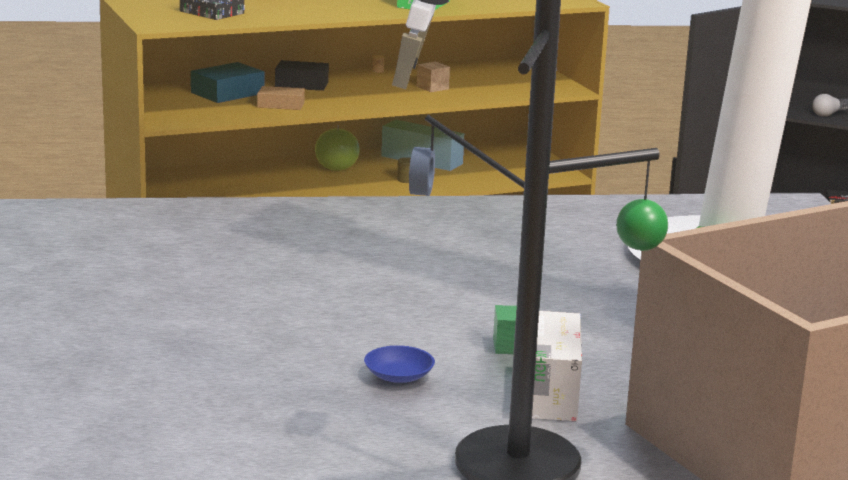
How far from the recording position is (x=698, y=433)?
1.67 m

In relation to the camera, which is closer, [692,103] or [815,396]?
[815,396]

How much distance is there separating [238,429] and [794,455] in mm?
585

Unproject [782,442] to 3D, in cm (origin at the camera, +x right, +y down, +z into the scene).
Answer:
(34.3, 19.4, 155.5)

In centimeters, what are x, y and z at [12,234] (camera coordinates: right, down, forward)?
(-56.9, -0.8, 224.6)

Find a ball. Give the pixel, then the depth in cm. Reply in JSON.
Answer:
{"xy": [642, 224], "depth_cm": 161.3}

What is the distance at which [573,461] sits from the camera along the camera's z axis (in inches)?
65.92

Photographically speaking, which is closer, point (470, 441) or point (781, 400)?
point (781, 400)

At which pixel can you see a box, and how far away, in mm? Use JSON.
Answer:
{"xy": [558, 367], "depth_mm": 1765}

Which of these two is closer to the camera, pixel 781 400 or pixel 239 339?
pixel 781 400

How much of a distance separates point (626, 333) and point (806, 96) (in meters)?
1.77

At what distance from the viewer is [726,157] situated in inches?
74.62

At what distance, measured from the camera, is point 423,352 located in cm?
189.6

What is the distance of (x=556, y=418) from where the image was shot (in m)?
1.79

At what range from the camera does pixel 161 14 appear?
275.6cm

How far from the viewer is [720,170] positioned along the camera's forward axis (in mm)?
1906

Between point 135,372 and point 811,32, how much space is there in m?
2.16

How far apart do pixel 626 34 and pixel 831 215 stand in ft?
14.81

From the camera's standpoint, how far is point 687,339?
5.458 ft
